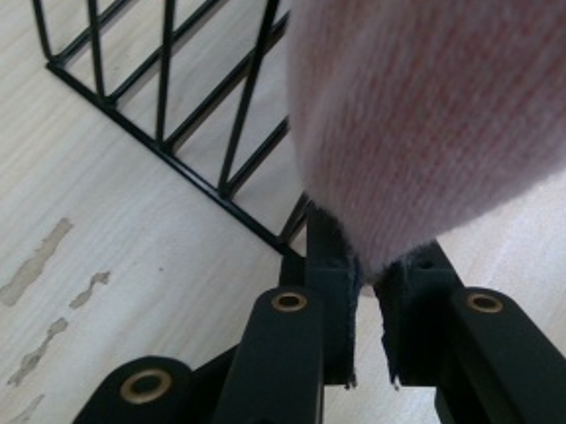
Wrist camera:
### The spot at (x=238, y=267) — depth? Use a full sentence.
From where the picture was taken, the spot at (x=238, y=267) is about 17.5 centimetres away.

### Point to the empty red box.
I can't spot any empty red box.

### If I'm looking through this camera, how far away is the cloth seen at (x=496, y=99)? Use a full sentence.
From where the picture was taken, the cloth seen at (x=496, y=99) is about 5.3 centimetres away.

